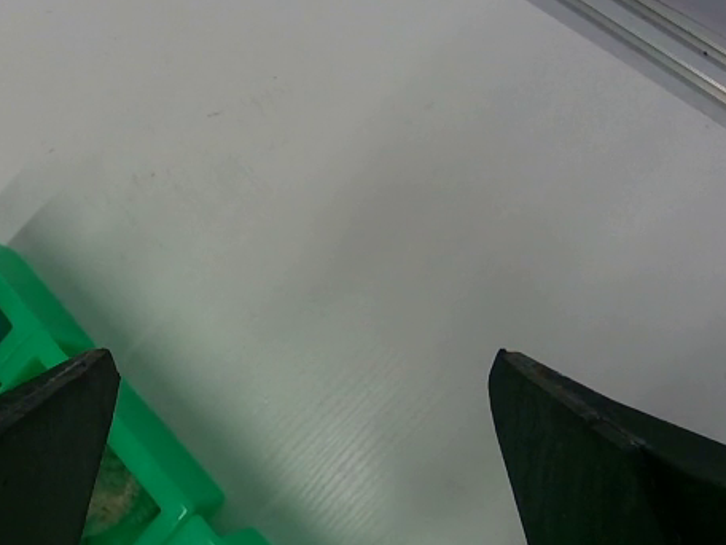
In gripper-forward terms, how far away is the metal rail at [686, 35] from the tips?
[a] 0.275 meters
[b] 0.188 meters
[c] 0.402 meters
a
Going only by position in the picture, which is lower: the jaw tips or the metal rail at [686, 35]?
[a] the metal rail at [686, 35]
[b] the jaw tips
b
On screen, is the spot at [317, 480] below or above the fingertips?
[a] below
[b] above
a
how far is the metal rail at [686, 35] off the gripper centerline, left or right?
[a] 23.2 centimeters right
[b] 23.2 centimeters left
a
